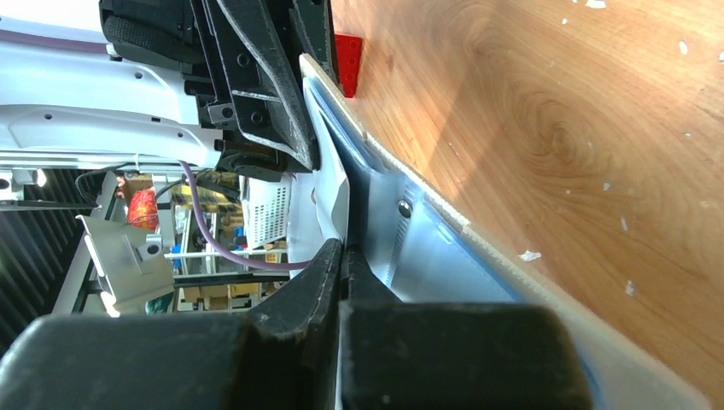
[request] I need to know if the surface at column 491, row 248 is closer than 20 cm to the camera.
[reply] Yes
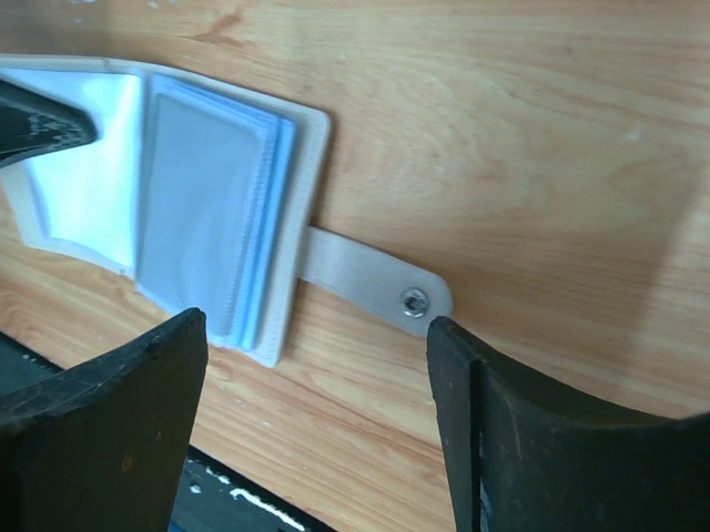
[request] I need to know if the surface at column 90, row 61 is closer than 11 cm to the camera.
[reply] No
